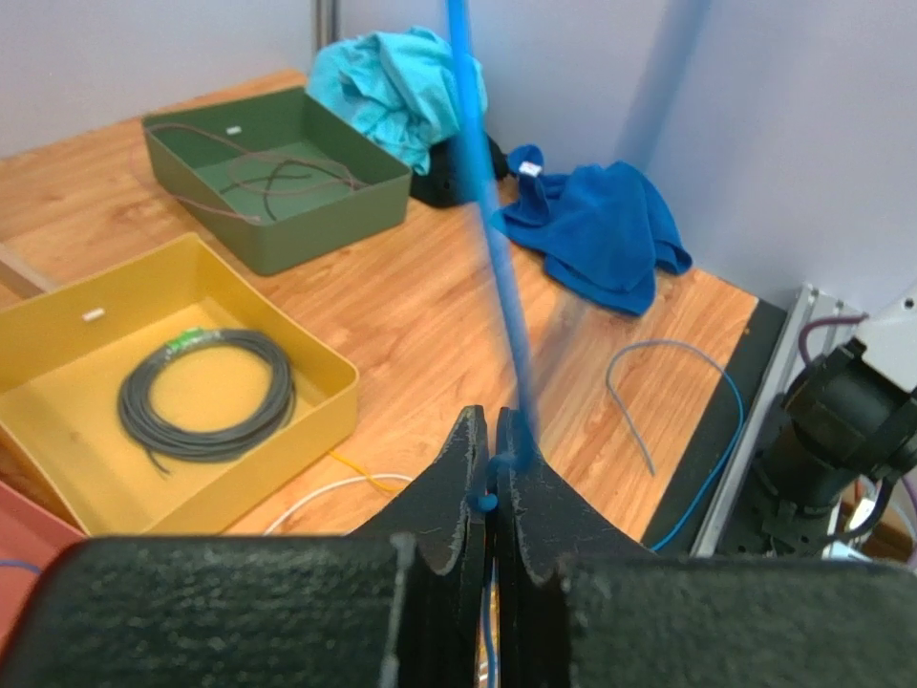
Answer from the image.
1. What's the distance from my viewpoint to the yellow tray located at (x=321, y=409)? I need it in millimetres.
I'd say 403 mm.
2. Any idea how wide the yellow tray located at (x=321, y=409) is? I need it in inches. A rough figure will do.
Roughly 7 in.
